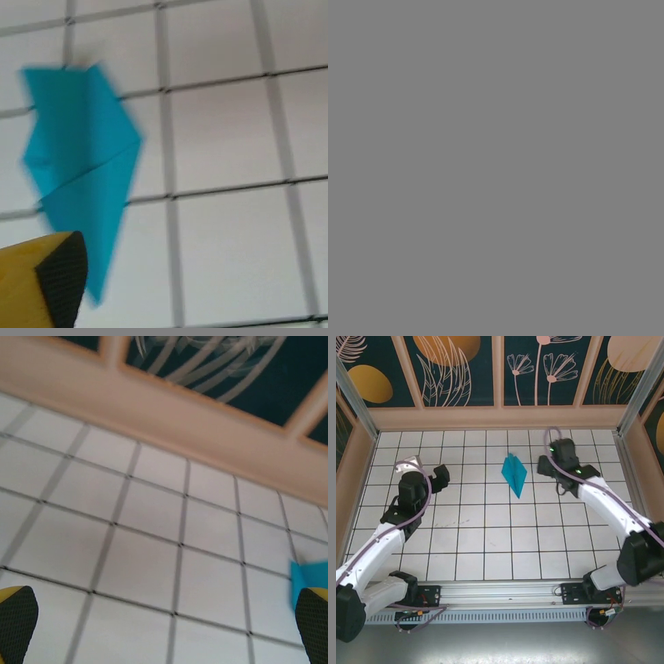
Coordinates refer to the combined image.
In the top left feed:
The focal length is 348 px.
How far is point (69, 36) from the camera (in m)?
0.363
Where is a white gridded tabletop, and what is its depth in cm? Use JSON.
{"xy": [325, 126], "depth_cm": 29.7}
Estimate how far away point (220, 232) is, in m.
0.277
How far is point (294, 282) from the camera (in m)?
0.258
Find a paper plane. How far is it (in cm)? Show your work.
Position in the image: (81, 161)
Opposite edges: (35, 185), (131, 184)
Size in the image = sqrt((131 - 35)^2 + (185 - 184)^2) = 96 px
Actual size: about 8.8 cm
Distance from the camera = focal length * actual size / size in the image = 348 * 8.8 / 96 = 31.9 cm
